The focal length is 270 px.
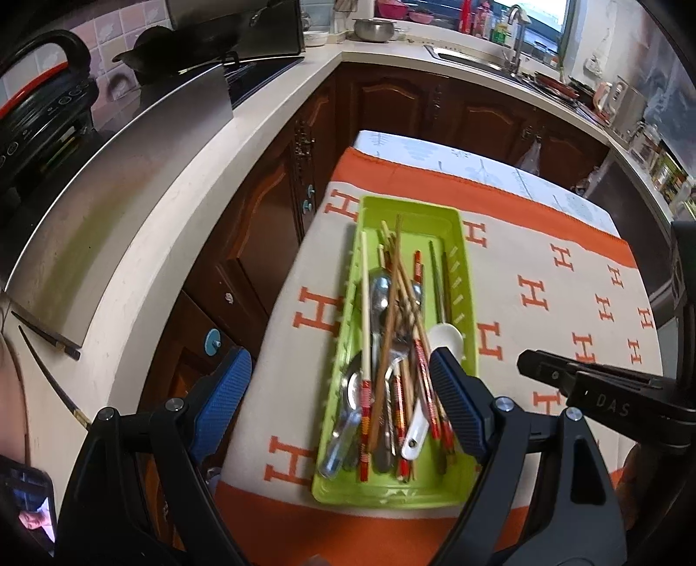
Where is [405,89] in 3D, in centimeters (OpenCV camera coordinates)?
(20.8, -59.9, 69.9)

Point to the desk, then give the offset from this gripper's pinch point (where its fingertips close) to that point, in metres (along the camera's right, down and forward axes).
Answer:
(544,270), offset (0.287, -0.042, 0.170)

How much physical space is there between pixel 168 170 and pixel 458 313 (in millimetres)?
332

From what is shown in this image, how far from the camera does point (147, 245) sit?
191 millimetres

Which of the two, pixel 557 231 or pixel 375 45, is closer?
pixel 557 231

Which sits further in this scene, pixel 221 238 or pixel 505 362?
pixel 221 238

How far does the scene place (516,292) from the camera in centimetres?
28.1

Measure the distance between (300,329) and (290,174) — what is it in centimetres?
37.3

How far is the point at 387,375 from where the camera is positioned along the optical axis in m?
0.215

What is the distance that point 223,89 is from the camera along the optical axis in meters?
0.269

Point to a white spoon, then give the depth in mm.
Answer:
(444, 338), 222 mm

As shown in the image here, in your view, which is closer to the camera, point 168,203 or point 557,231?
point 168,203

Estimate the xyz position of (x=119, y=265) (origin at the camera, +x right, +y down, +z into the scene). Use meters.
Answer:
(-0.198, -0.009, 0.179)

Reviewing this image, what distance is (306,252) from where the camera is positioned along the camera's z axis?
297 mm

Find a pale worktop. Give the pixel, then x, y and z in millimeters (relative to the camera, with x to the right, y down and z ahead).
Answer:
[209,174], at (-136, -104, 241)

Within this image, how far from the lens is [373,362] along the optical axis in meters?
0.221

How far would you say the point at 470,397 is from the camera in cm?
7.8

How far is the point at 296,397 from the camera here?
0.216 metres

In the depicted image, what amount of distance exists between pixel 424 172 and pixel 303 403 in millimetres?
367

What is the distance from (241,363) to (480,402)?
0.096 meters
